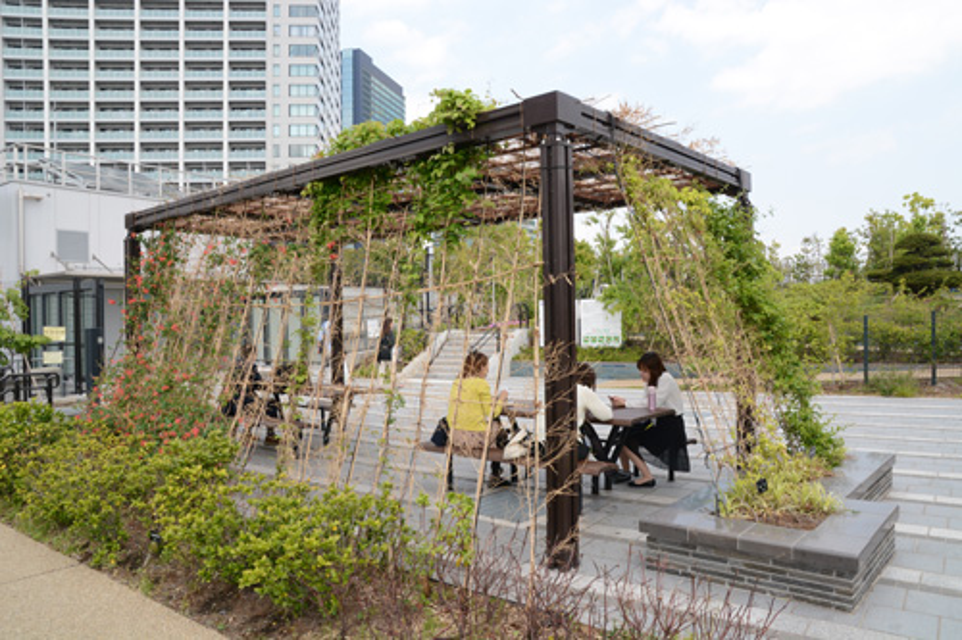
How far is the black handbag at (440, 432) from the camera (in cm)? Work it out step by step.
Edge pixels: (446, 418), (434, 445)
Physical size ≈ 25.4 cm
Size in pixels = √((446 − 434)² + (445 − 418)²) = 30 px
Focal length ≈ 690 px
Distance from the camera = focal length × physical size / size in pixels = 690 × 25.4 / 30 = 584.2 cm
